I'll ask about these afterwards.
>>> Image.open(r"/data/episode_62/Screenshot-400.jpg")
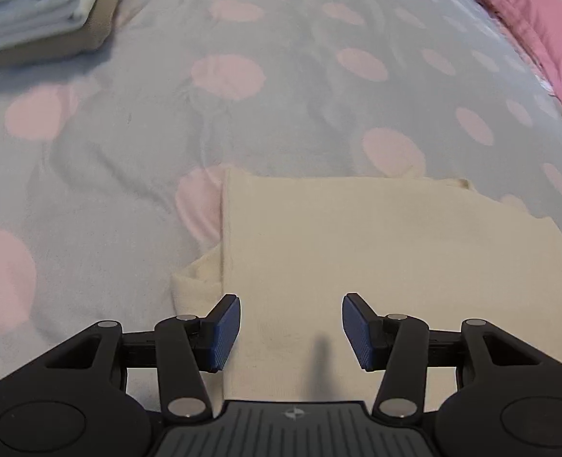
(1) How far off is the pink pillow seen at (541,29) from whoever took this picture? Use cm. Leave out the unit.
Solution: 70.3
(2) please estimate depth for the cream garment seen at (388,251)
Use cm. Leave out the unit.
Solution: 25.9
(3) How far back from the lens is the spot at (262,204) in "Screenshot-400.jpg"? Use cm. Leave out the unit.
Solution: 25.2
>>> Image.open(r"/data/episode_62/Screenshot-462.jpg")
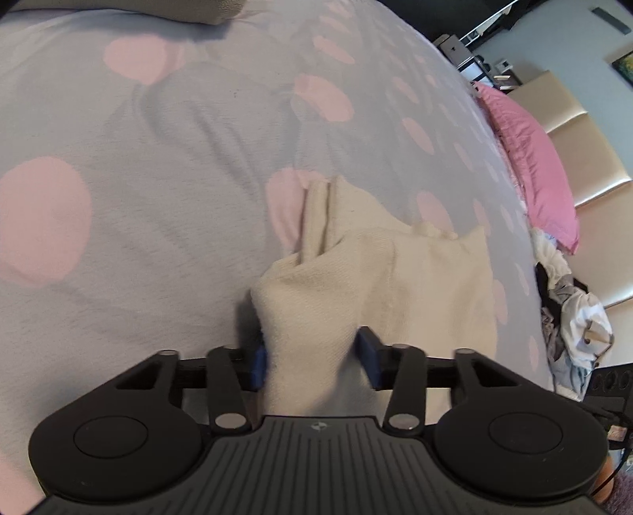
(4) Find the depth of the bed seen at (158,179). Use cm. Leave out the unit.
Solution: 14.3
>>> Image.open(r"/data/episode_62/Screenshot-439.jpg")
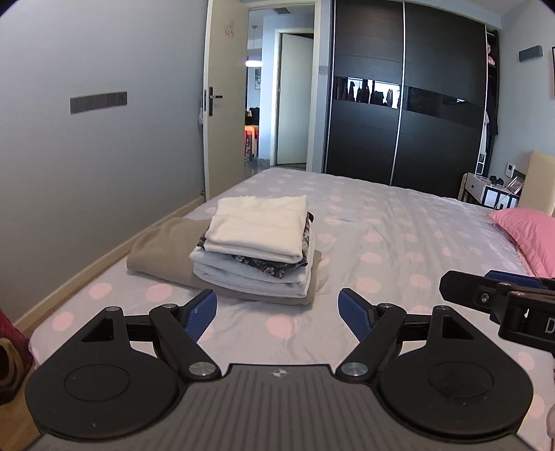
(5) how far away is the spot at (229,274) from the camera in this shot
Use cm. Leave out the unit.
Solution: 56.0
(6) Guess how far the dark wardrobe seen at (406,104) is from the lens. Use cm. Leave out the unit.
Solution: 205.2
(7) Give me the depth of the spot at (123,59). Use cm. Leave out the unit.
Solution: 112.9
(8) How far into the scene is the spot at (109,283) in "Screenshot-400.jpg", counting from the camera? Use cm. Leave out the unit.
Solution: 20.5
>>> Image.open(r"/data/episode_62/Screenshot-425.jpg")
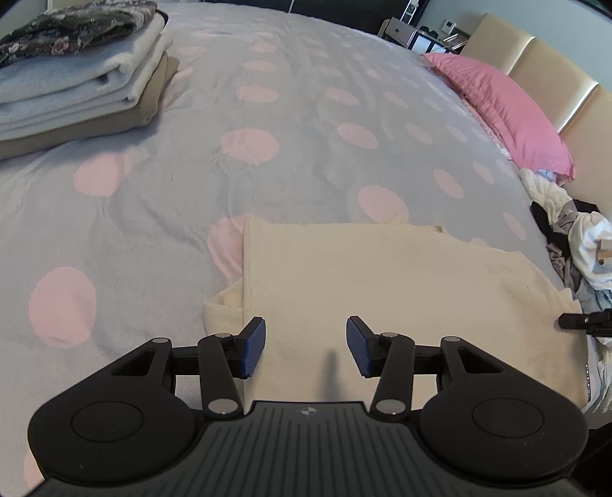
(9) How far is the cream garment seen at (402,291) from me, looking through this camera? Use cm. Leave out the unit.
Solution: 25.0
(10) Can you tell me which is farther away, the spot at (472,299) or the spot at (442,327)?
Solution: spot at (472,299)
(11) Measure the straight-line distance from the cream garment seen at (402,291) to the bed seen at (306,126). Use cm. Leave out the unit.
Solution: 27.9
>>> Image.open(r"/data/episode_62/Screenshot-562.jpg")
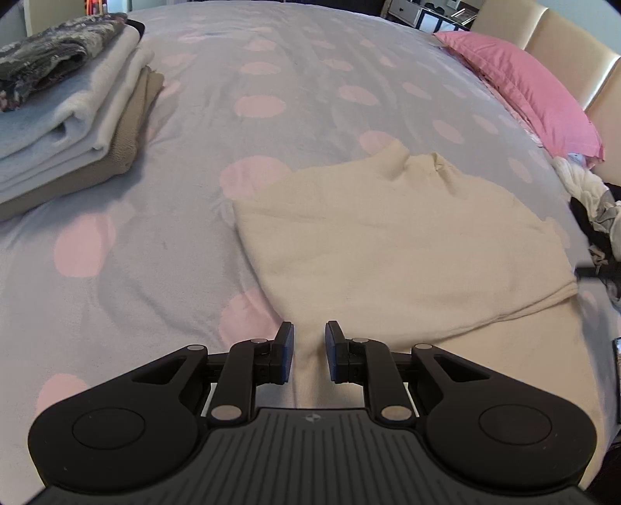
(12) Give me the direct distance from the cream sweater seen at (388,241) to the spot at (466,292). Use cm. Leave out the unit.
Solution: 9.3
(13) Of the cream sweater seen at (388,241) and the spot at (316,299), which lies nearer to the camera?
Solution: spot at (316,299)
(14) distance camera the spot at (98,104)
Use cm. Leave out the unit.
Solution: 16.7
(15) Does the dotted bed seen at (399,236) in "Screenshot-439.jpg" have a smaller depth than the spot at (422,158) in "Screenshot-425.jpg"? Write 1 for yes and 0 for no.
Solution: 0
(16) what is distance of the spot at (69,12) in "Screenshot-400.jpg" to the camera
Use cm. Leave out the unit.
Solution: 22.2
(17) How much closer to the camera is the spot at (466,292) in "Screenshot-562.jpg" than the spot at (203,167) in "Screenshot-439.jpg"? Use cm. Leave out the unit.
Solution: 199.7
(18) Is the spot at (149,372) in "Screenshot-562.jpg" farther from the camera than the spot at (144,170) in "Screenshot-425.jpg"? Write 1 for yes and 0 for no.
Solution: 0
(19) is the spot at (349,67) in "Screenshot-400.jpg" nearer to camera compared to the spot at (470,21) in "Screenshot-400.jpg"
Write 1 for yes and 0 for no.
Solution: 1
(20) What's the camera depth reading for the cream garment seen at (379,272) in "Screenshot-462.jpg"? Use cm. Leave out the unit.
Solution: 17.5
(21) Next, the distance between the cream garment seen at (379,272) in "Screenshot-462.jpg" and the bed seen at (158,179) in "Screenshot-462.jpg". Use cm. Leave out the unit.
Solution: 14.1
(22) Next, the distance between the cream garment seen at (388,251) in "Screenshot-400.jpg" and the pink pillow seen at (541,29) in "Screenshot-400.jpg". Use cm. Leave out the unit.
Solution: 99.0
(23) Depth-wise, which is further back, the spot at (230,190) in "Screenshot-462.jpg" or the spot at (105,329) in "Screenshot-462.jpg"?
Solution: spot at (230,190) in "Screenshot-462.jpg"
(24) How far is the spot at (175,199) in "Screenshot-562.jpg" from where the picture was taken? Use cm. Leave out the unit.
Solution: 24.5
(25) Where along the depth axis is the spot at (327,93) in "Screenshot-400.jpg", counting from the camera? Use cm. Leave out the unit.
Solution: 35.6
